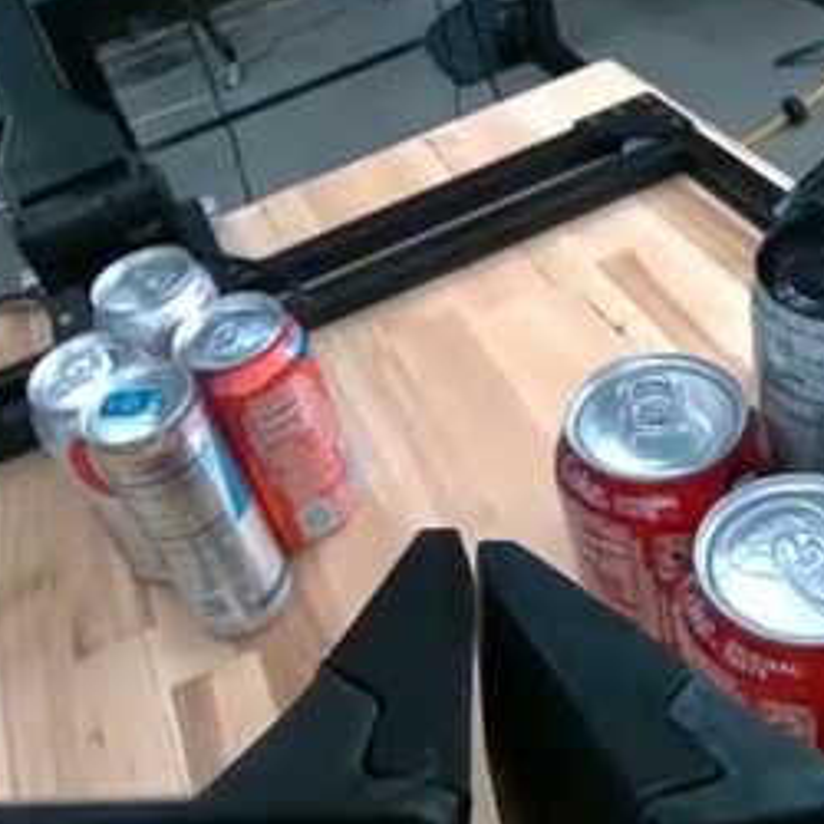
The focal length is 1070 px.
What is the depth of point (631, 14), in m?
2.930
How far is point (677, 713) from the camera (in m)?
0.068
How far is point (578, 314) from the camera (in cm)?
63.4
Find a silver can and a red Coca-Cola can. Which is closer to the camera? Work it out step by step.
Silver can: pixel (156, 446), depth: about 44.0 cm
Red Coca-Cola can: pixel (654, 446), depth: about 31.3 cm
Comparison: 31.3 < 44.0
Answer: red Coca-Cola can
